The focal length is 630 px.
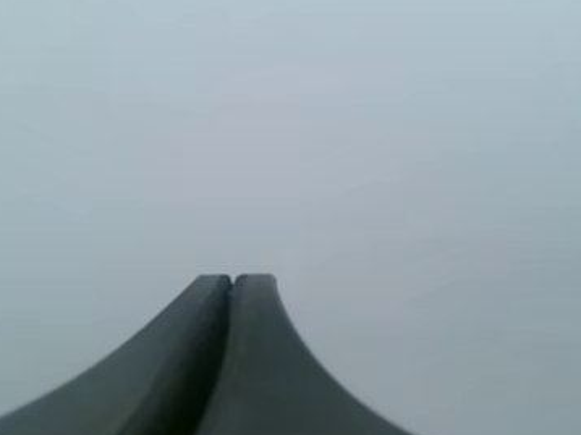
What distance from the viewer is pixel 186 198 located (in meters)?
0.37

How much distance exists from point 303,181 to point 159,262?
9.9 centimetres

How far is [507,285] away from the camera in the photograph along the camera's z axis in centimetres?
35.5

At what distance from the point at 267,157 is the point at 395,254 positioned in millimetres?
91

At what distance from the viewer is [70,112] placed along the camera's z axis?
36.9 centimetres

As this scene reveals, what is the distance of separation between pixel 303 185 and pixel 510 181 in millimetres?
115

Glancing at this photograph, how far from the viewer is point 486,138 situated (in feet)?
1.12

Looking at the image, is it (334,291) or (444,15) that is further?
(334,291)

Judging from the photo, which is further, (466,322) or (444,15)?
(466,322)

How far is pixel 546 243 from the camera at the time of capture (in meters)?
0.35

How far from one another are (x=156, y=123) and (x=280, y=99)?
0.07m

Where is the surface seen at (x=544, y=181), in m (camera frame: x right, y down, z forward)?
(0.140, -0.020, 0.342)

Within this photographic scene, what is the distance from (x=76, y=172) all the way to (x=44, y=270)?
65mm

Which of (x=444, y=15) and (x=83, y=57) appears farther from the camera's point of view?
(x=83, y=57)

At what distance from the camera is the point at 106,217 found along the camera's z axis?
0.38 metres

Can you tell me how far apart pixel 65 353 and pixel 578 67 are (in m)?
0.34

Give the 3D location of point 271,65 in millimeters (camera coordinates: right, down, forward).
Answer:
(-11, -86, 349)

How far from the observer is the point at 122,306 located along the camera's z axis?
387mm

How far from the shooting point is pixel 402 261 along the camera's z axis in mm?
360

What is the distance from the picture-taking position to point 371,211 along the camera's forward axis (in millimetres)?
357

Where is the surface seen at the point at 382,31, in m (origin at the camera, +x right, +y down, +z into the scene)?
(0.051, -0.102, 0.338)
